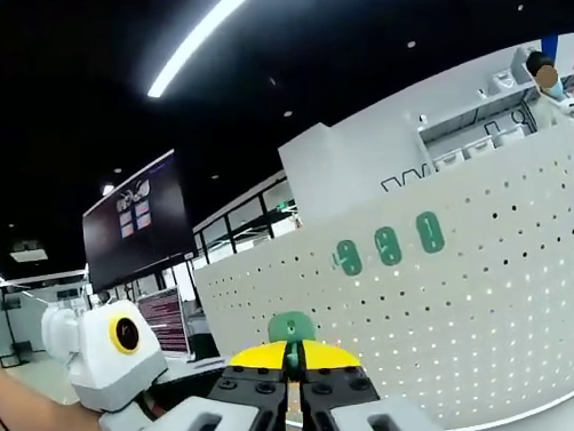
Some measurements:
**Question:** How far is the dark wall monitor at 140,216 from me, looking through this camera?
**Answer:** 690 mm

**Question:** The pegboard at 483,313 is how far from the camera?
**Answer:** 185 mm

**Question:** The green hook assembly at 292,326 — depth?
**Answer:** 121 mm

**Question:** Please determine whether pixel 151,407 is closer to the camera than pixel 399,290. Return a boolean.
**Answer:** true

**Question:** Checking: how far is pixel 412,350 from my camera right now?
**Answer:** 235 mm

